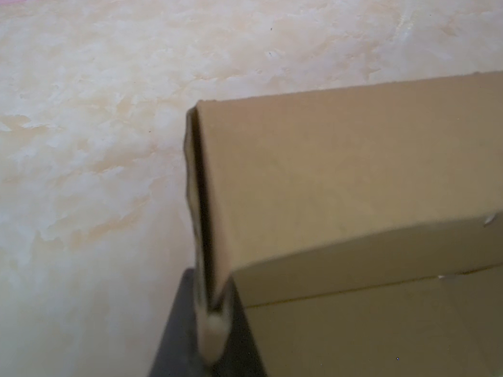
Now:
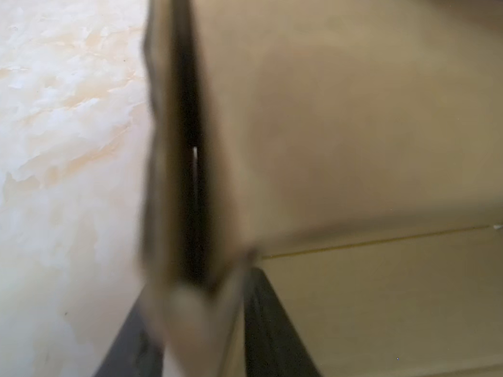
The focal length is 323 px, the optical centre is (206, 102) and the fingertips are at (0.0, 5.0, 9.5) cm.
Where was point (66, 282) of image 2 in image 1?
[78, 350]
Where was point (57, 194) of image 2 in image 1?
[78, 259]
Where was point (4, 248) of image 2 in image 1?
[27, 307]
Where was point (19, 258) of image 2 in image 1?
[39, 320]
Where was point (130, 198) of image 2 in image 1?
[144, 273]
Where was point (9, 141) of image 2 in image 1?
[41, 199]
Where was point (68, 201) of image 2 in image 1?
[87, 268]
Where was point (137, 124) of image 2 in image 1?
[155, 199]
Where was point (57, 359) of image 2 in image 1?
out of view
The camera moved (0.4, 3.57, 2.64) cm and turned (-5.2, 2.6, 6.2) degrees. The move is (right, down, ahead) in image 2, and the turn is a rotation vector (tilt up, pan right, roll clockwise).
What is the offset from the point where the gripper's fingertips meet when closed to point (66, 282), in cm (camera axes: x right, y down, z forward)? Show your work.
In image 1: (78, 350)
Lens distortion: small, but non-square pixels can throw off triangulation
Estimated depth ≈ 16.2 cm
Right of the camera ≈ -7.0 cm
Down from the camera ≈ 8.5 cm
From the fingertips = (right, down, depth) - fingertips = (-7.0, 8.5, 16.2) - (0.0, 5.0, 9.5) = (-7.0, 3.5, 6.7) cm
Would closing now pinch that exact spot? no
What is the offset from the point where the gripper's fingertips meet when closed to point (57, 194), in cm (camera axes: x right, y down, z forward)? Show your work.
In image 1: (78, 259)
Lens distortion: small, but non-square pixels can throw off triangulation
Estimated depth ≈ 19.1 cm
Right of the camera ≈ -8.8 cm
Down from the camera ≈ 5.1 cm
From the fingertips = (right, down, depth) - fingertips = (-8.8, 5.1, 19.1) - (0.0, 5.0, 9.5) = (-8.8, 0.1, 9.6) cm
Would closing now pinch that exact spot? no
